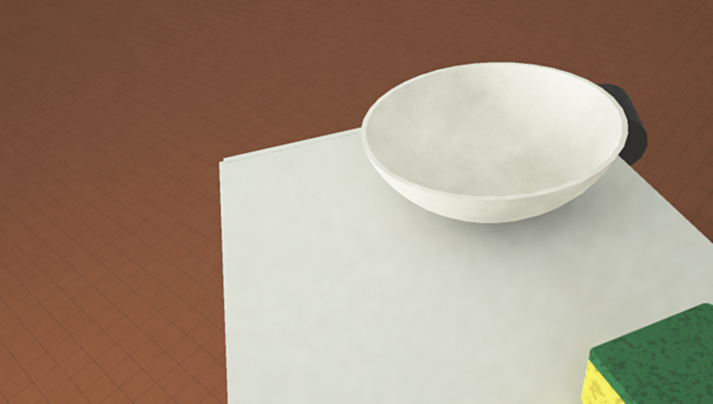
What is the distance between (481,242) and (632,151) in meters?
0.526

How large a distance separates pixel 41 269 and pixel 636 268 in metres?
1.369

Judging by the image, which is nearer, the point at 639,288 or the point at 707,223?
the point at 639,288

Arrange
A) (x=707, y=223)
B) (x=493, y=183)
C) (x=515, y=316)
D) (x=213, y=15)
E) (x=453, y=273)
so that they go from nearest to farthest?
(x=515, y=316)
(x=453, y=273)
(x=493, y=183)
(x=707, y=223)
(x=213, y=15)

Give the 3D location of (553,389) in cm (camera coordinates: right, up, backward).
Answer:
(8.7, -8.3, -25.8)

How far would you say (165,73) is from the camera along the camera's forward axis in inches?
84.37

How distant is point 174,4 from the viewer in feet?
9.091

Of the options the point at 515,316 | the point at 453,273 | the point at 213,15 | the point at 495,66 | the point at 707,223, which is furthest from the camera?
the point at 213,15

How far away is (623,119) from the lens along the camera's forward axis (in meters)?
0.331

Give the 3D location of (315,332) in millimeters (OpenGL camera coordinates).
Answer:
(-21, -67, -301)

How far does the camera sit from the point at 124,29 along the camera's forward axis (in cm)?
258.3

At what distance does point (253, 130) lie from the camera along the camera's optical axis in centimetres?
172.9

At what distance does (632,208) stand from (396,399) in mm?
185

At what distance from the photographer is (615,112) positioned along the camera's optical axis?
341 mm

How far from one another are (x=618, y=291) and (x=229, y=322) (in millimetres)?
204

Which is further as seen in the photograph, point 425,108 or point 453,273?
point 425,108

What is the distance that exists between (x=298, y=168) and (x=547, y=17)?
1926 mm

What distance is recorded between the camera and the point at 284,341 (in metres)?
0.299

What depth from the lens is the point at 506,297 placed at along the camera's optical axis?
30.2 centimetres

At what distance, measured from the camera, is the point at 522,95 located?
1.322 ft

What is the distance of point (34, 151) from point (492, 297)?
185.8cm

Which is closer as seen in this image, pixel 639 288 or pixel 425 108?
pixel 639 288

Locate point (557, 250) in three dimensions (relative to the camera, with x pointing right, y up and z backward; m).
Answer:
(0.112, -0.027, -0.323)
